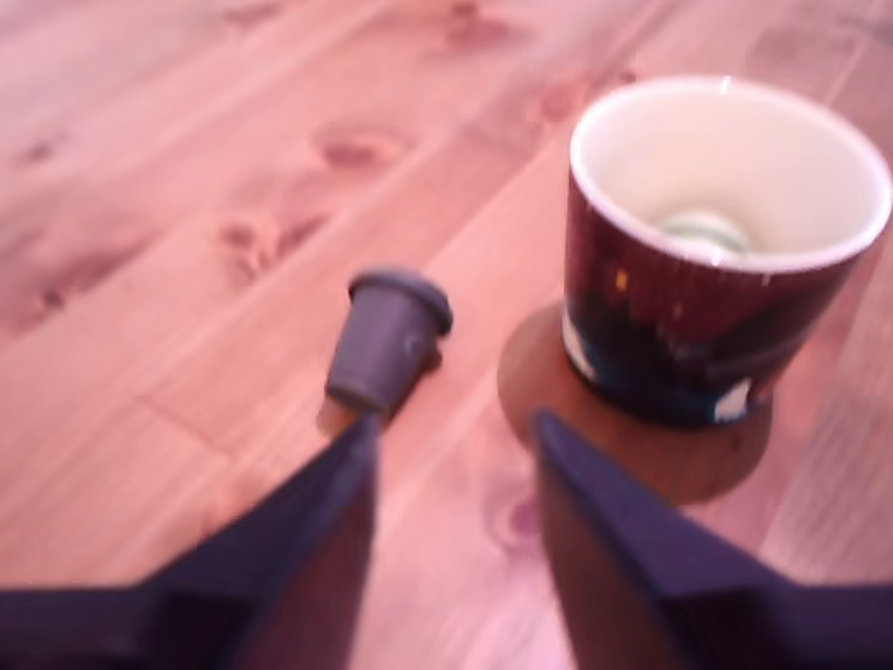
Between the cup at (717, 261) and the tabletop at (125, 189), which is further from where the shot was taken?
Farther: the tabletop

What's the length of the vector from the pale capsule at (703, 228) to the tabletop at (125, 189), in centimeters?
Estimated: 22.9 centimeters.

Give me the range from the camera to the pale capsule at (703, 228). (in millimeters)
I'd estimate 249 millimeters.

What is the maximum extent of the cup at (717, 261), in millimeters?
I'd say 104 millimeters.

